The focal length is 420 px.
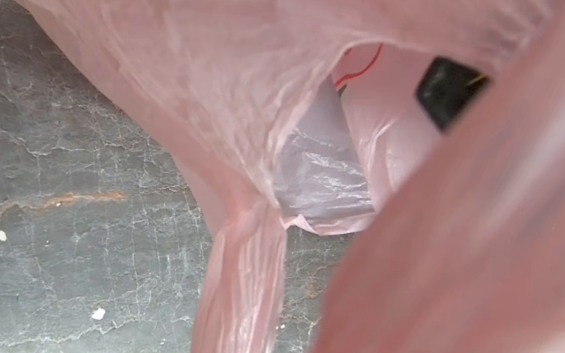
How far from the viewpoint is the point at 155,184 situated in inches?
11.40

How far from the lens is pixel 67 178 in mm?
251

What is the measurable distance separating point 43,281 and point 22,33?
14.7cm

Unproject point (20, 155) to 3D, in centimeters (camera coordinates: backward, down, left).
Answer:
(-23.2, -1.3, 16.2)

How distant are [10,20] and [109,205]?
0.125m

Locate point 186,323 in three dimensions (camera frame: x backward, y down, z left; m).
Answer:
(-0.303, 0.103, 0.072)

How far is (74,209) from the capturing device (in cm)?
25.3

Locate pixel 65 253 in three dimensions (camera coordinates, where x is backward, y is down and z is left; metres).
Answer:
(-0.249, 0.047, 0.141)

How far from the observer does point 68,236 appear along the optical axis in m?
0.250

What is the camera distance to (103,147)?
26.6 centimetres

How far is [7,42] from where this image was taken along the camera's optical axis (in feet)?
0.751

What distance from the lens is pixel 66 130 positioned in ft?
0.822

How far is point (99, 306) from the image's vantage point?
26.2cm

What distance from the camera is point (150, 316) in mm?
285
